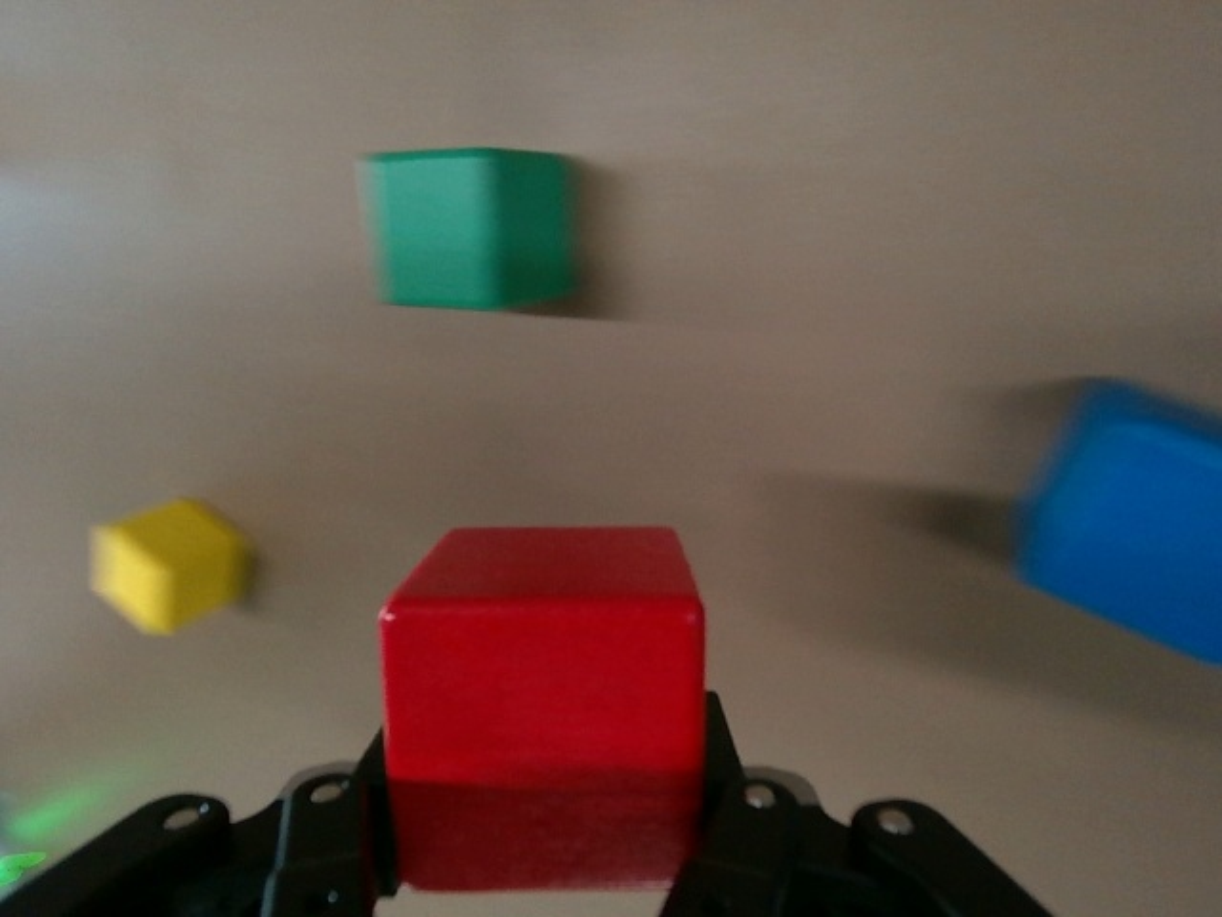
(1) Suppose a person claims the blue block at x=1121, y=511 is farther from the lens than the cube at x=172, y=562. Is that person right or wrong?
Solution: wrong
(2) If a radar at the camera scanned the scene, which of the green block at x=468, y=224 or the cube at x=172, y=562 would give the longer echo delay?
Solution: the cube
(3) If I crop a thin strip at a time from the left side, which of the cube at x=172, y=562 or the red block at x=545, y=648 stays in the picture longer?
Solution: the red block
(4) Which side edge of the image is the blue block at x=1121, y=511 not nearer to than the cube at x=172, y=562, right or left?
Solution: left
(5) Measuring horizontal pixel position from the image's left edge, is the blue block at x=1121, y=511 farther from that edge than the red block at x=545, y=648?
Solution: yes
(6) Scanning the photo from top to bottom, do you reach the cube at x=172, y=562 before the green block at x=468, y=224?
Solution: no
